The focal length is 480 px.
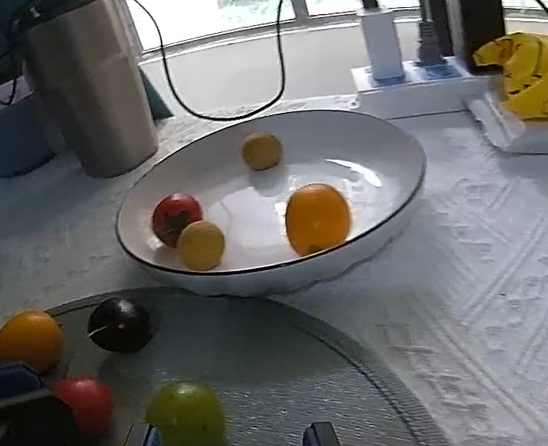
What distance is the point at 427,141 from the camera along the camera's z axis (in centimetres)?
32.6

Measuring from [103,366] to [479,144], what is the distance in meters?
0.272

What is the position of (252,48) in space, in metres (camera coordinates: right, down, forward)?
(-0.075, -0.706, 1.863)

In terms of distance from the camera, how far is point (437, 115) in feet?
1.186

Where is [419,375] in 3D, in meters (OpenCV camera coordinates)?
(0.057, 0.056, 0.172)

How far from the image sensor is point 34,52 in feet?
1.100

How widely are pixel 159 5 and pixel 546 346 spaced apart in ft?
6.806

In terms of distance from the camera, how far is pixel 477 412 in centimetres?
15.2

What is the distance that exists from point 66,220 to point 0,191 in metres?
0.157

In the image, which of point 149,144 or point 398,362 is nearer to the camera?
point 398,362

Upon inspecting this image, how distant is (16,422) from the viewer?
0.109 metres

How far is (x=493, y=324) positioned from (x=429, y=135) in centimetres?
18.4

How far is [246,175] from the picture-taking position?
1.079ft

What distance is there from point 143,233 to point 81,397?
0.122 m

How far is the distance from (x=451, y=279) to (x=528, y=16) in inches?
71.81

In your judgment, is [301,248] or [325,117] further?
[325,117]

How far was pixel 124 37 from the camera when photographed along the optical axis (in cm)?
36.4

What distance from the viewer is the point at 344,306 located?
212 mm

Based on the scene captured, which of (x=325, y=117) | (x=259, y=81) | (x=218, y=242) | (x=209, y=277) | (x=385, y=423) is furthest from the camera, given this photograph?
(x=259, y=81)

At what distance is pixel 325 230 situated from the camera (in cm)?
22.1

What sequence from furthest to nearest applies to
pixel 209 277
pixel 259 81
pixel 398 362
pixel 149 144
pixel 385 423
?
pixel 259 81 > pixel 149 144 > pixel 209 277 > pixel 398 362 > pixel 385 423

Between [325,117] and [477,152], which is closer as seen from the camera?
[477,152]

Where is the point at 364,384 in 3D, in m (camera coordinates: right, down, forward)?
(0.035, 0.060, 0.173)
